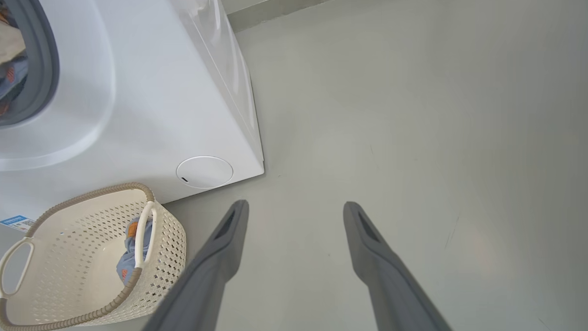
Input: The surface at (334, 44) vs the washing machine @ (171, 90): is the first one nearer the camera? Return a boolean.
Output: False
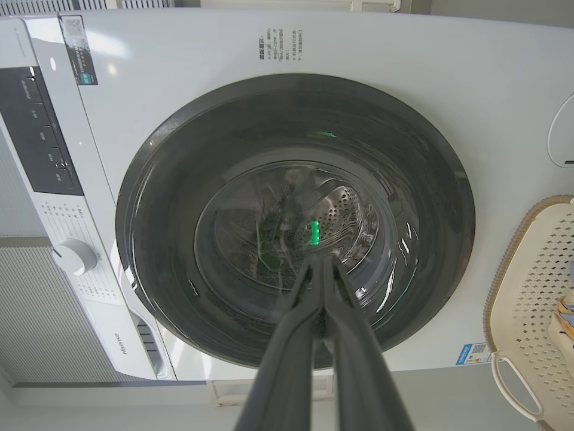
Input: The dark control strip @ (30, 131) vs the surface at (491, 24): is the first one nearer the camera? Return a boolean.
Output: False
